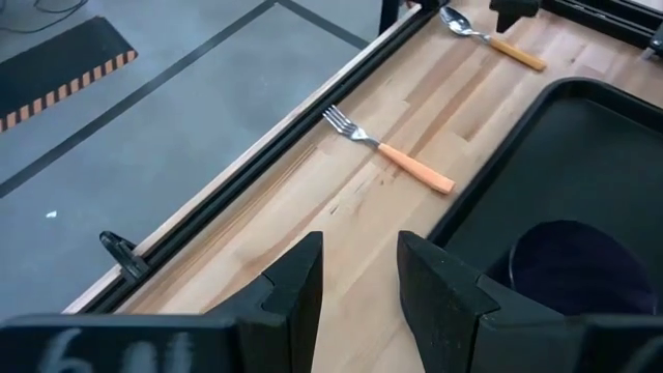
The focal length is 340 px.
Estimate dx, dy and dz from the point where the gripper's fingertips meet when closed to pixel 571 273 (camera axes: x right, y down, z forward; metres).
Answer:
(0.168, 0.043, 0.139)

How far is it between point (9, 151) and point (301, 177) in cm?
185.0

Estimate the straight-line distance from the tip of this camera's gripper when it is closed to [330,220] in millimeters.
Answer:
310

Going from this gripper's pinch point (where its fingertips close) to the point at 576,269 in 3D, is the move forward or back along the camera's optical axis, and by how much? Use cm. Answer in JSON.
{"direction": "forward", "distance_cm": 13.9}

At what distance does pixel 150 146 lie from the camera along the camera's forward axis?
1.537 m

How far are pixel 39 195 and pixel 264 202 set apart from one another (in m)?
1.562

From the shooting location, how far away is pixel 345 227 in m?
0.414

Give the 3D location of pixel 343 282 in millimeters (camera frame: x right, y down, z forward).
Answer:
(11, 106, 383)

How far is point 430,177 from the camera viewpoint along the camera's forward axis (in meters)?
0.430

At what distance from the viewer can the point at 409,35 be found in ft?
1.846

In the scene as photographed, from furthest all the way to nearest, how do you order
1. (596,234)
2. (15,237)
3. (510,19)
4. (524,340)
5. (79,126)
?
(79,126)
(15,237)
(510,19)
(596,234)
(524,340)

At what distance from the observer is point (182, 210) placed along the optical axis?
424mm

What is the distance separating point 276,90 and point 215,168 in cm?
49.7

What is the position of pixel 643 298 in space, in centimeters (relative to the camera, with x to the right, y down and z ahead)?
(20.4, 7.2, 21.9)

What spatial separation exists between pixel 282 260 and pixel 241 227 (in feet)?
1.158

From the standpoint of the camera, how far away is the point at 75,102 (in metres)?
1.682

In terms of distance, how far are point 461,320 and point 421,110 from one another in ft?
1.519

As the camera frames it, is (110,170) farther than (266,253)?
Yes

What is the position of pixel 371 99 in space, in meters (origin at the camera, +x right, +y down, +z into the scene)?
(0.056, -0.135, 0.506)

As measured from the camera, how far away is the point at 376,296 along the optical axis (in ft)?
1.228

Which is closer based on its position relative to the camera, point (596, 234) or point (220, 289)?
point (596, 234)

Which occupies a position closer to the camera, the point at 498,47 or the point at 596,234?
the point at 596,234

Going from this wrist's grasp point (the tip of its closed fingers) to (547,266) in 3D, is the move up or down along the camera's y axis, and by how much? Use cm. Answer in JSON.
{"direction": "down", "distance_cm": 3.9}

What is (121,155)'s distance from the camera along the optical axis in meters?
1.522

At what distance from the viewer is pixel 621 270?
231 millimetres

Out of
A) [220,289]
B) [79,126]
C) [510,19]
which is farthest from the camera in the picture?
[79,126]

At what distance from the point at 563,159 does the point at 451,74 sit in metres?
0.203
